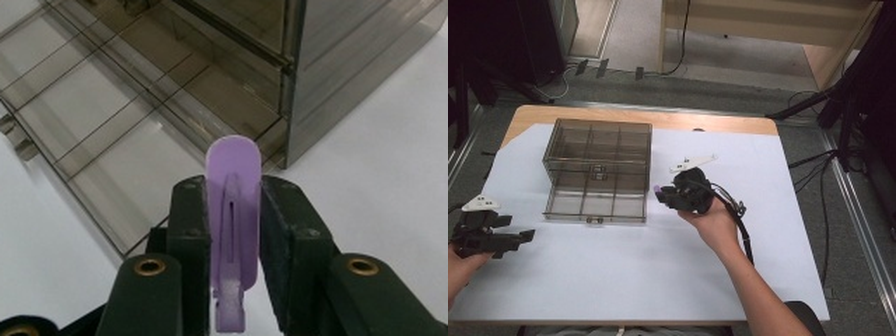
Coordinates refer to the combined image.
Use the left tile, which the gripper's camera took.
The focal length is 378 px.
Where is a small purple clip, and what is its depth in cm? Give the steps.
Position in the image: (232, 218)
Opposite edges: (232, 135), (232, 331)
Size in the image = 331 − 135 = 196 px
Real size ≈ 4.7 cm
Depth = focal length × real size / size in the image = 378 × 4.7 / 196 = 9.1 cm
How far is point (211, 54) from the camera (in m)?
0.218
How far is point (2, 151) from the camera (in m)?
0.230
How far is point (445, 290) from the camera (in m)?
0.159
